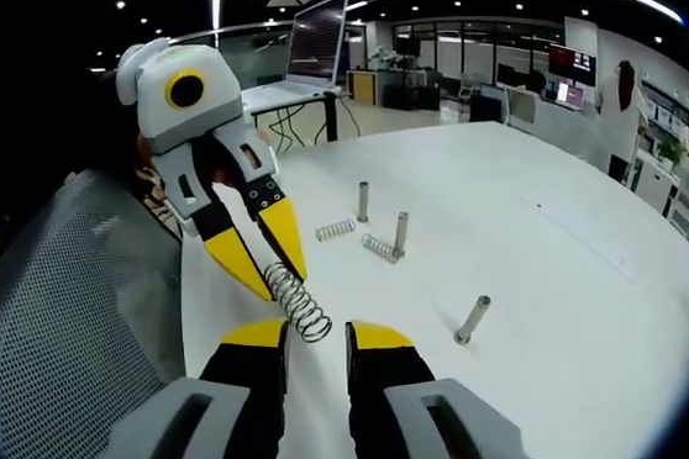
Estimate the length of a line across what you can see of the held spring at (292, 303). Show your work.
True size ≈ 1.6 cm
Opposite edges: (284, 311), (308, 291)
Size in the image = √((308 - 284)² + (311 - 291)²) = 31 px
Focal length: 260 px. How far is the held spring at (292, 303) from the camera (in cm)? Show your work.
Distance = focal length · true size / size in the image = 260 · 1.6 / 31 = 13.4 cm
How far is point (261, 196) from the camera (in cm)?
15.6
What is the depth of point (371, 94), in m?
4.754
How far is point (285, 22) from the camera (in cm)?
487.5
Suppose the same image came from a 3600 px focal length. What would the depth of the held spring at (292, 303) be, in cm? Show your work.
Distance = focal length · true size / size in the image = 3600 · 1.6 / 31 = 185.8 cm
